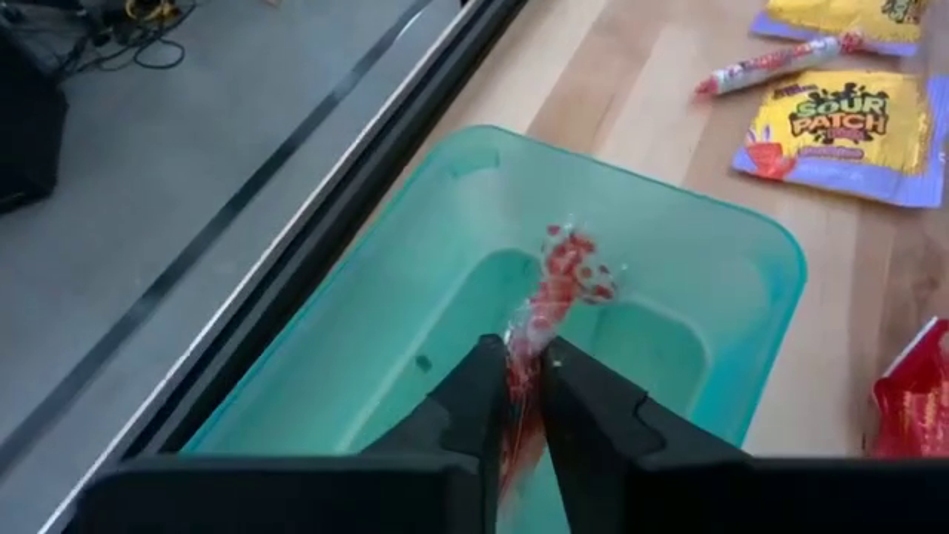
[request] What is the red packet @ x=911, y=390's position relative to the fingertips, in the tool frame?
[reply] 130 mm to the right, 34 mm down and 36 mm forward in the gripper frame.
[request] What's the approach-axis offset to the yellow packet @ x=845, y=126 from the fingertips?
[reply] Looks like 136 mm.
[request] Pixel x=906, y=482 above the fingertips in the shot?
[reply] No.
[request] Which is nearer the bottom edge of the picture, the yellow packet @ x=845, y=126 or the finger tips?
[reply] The finger tips are closer to the bottom edge than the yellow packet @ x=845, y=126.
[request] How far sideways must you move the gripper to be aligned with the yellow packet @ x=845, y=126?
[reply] Something like 161 mm to the right.
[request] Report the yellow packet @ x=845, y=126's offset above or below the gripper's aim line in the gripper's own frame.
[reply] Target offset 43 mm up.
